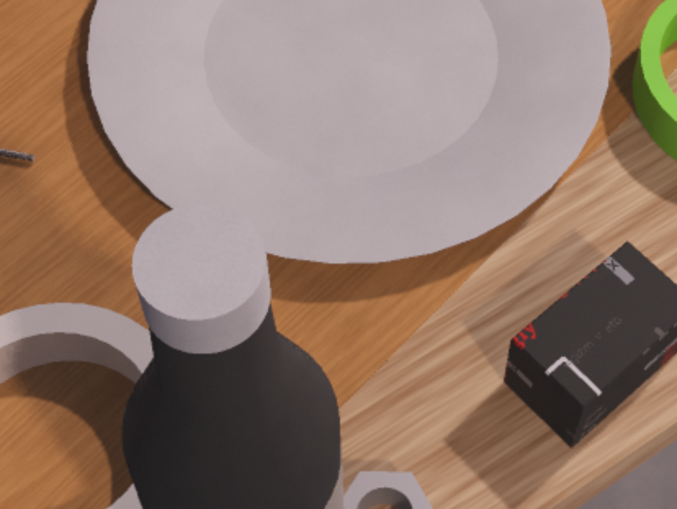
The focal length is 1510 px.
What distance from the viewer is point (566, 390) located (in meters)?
0.537

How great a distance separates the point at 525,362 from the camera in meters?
0.550

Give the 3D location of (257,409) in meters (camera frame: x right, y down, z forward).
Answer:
(-0.020, 0.039, 0.384)

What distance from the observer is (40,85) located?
652 mm

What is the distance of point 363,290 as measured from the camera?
60.0cm

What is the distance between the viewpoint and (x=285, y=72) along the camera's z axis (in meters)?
0.648

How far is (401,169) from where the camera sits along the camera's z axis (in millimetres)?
623

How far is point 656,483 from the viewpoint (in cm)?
155.4

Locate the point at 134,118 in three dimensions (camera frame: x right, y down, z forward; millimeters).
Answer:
(-84, -56, 626)

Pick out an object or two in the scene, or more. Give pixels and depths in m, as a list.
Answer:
- bottle (234,444): 0.388 m
- nut (399,496): 0.547 m

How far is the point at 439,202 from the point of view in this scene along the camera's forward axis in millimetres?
606
